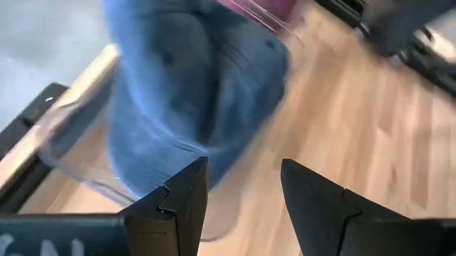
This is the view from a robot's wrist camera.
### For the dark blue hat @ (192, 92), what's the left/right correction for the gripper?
4.1 centimeters left

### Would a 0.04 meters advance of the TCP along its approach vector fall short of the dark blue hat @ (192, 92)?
Yes

